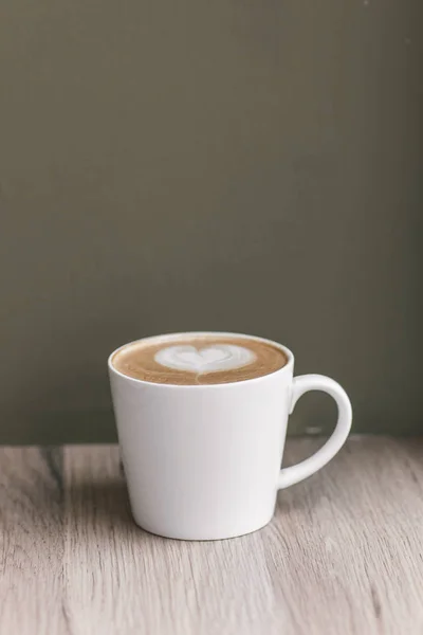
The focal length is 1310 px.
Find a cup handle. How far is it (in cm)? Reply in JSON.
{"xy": [332, 440], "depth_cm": 66.9}
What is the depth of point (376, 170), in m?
0.718
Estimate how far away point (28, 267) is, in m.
0.717
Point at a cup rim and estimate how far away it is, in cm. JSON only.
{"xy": [204, 333], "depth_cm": 69.7}
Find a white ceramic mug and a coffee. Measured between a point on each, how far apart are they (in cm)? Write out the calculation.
White ceramic mug: pixel (215, 447), depth: about 62.6 cm
Coffee: pixel (199, 359), depth: about 66.7 cm
Difference in the image plane: about 4.1 cm
Depth difference = 66.7 - 62.6 = 4.1 cm
Straight-line distance = sqrt(difference in the image plane^2 + depth difference^2) = sqrt(4.1^2 + 4.1^2) = 5.8 cm
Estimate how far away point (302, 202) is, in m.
0.718
